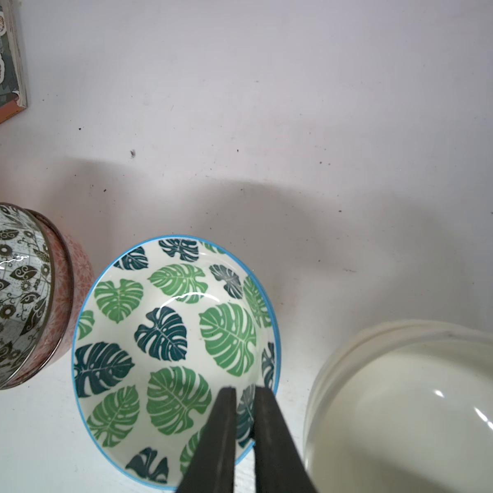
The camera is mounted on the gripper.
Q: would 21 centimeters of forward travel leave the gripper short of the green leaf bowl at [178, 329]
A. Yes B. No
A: B.
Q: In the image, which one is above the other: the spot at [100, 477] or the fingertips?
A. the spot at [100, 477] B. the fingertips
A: B.
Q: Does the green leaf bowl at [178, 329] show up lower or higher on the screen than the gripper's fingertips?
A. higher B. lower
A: A.
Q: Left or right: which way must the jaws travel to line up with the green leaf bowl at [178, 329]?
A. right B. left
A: B.
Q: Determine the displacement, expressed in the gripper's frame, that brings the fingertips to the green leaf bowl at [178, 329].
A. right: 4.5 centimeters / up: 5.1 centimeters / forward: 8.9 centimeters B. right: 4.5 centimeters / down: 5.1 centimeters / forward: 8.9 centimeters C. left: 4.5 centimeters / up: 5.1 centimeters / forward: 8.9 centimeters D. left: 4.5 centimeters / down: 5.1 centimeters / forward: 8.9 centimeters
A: D.
